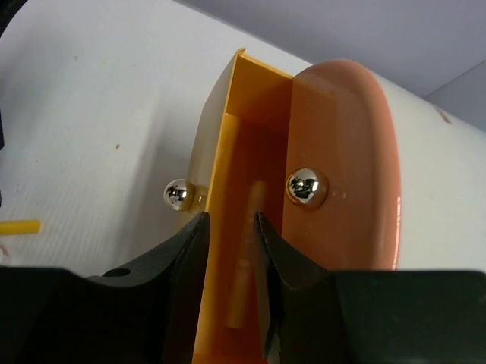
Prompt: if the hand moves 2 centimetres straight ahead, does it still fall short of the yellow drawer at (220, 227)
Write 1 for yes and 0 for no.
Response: 1

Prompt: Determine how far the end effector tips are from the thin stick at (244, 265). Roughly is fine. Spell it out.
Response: eleven centimetres

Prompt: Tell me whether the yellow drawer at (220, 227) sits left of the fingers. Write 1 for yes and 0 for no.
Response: 1

